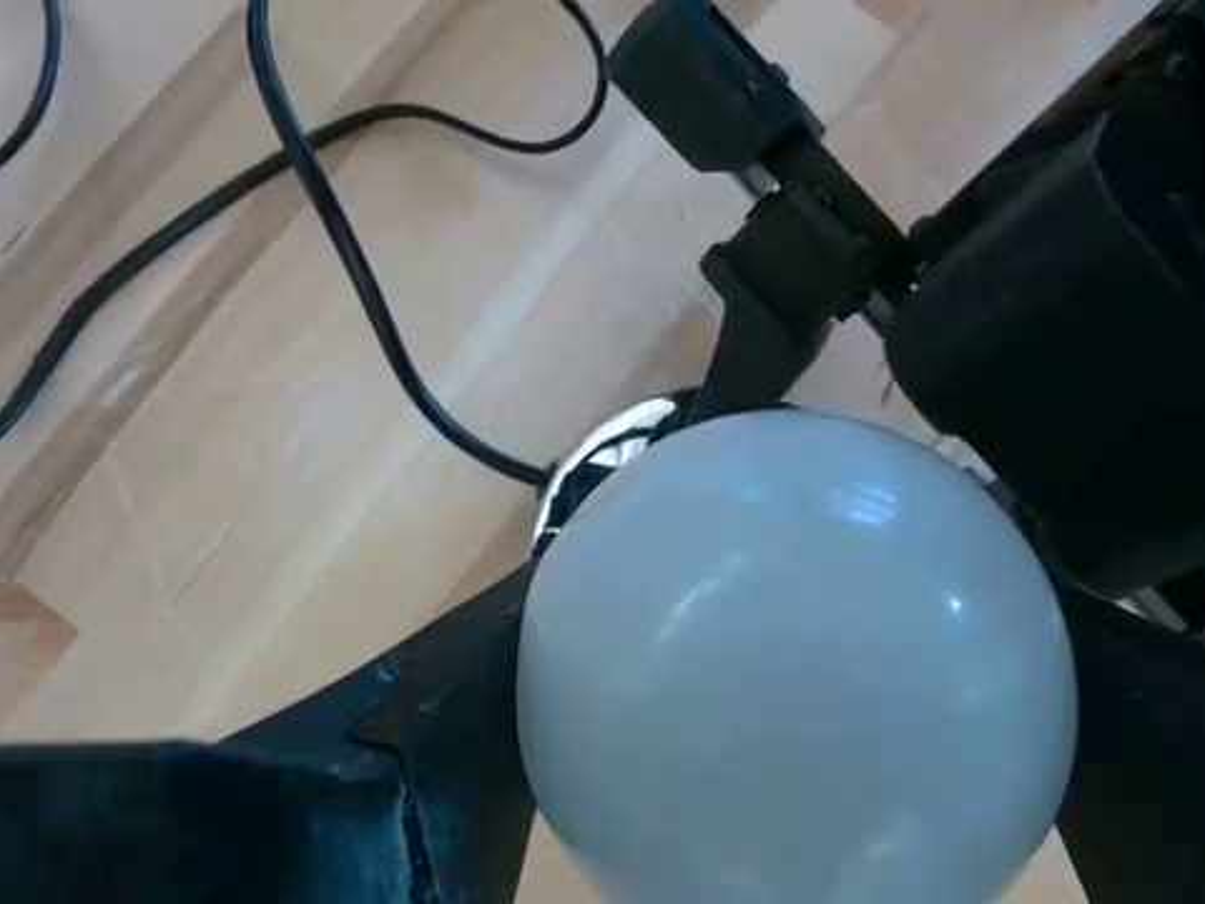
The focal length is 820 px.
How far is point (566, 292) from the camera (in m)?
0.245
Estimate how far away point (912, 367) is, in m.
0.106
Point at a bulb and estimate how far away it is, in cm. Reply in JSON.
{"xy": [799, 679], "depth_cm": 7.1}
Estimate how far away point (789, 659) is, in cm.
7.2
